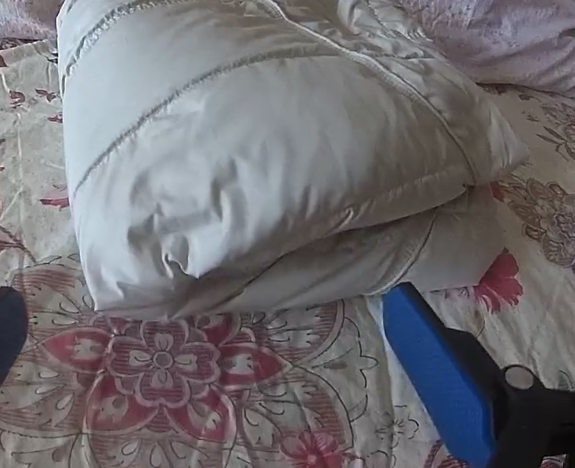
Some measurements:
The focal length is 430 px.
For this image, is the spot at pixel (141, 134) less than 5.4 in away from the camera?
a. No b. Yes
a
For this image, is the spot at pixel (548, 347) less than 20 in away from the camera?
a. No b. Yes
b
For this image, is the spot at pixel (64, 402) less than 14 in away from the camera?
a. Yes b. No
a
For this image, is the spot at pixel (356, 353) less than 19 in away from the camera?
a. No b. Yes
b
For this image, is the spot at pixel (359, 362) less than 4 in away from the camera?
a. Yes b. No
b
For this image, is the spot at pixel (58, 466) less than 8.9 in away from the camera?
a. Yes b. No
a
